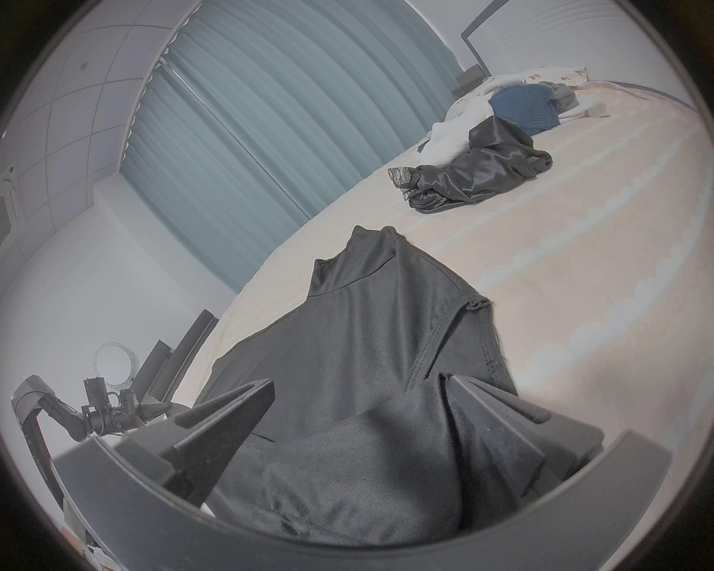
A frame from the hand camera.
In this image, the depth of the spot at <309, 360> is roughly 20.5 centimeters.
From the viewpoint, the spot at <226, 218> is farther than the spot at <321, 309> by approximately 138.9 centimeters.
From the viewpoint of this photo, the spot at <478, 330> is 11.3 centimeters away.
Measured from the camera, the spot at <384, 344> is 15.6 centimeters away.
